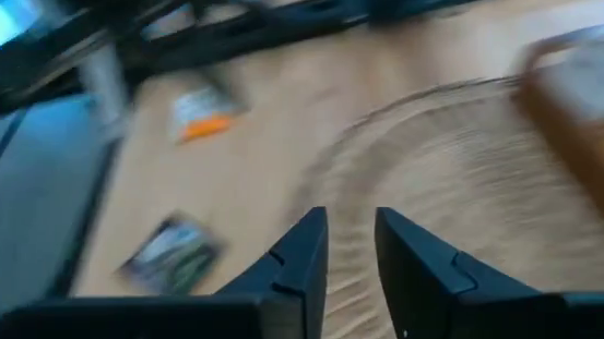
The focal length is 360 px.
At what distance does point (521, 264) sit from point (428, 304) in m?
0.226

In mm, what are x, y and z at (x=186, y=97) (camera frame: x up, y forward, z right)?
(93, 460, -148)

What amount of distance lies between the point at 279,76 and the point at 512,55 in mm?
277

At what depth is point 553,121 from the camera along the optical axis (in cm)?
26.5

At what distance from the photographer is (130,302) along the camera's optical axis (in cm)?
3.6

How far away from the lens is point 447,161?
12.27 inches

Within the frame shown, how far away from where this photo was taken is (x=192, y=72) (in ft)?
1.609

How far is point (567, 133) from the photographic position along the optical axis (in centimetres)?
25.4

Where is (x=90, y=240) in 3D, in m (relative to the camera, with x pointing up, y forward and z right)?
(-0.071, 0.365, -0.211)

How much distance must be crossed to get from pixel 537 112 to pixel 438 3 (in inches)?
9.00

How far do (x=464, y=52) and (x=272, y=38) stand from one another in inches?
9.78

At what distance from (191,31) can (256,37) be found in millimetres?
102

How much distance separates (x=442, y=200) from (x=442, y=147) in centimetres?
5.7

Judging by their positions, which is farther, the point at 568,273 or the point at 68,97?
the point at 68,97

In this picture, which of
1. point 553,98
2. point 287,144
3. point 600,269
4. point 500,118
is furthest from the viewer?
point 287,144

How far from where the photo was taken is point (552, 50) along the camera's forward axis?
0.275 meters

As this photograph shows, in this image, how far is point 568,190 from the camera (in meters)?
0.264

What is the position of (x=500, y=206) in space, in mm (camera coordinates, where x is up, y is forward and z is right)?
(-30, 274, 159)

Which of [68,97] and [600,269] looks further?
[68,97]

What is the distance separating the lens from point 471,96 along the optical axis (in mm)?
350

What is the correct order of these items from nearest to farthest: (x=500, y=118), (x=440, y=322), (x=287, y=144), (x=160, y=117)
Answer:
(x=440, y=322) < (x=500, y=118) < (x=287, y=144) < (x=160, y=117)

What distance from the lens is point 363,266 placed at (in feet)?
0.903

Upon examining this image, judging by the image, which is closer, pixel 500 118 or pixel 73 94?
pixel 500 118
